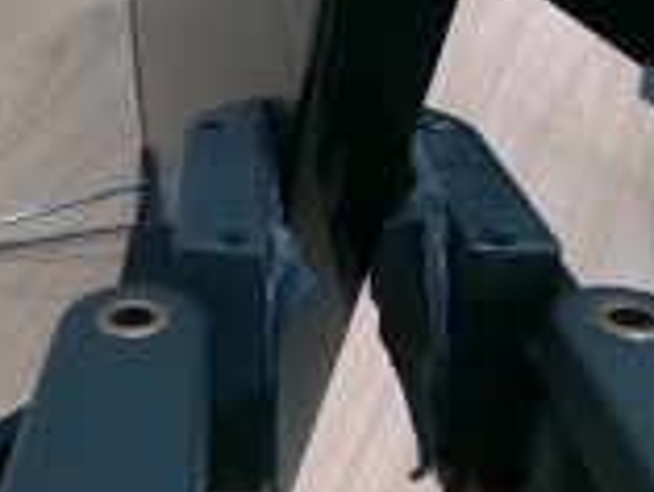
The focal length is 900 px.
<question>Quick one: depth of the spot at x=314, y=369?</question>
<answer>~11.5 centimetres.</answer>
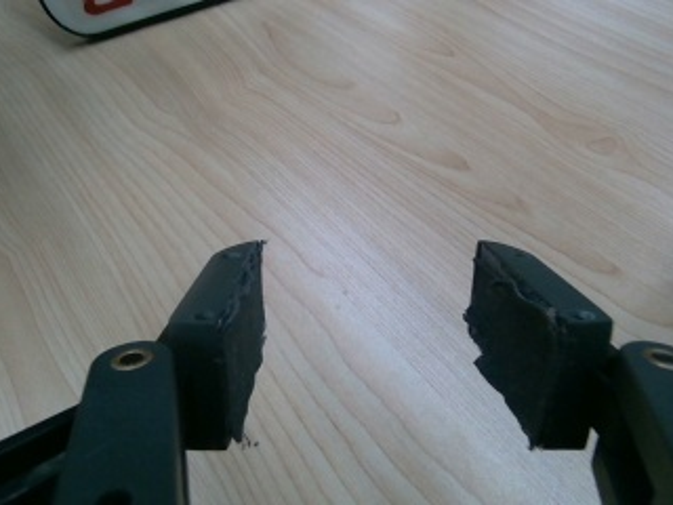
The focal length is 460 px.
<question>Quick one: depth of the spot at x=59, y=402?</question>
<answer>~19.3 centimetres.</answer>
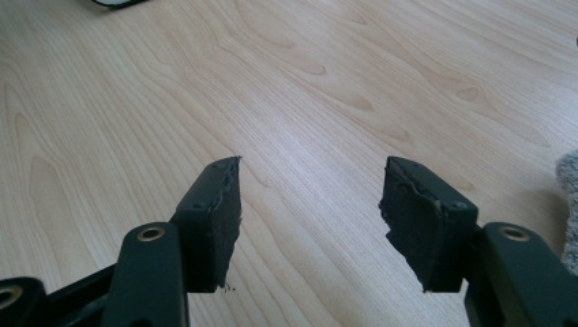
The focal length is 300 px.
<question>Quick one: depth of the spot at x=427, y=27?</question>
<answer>~24.2 centimetres.</answer>
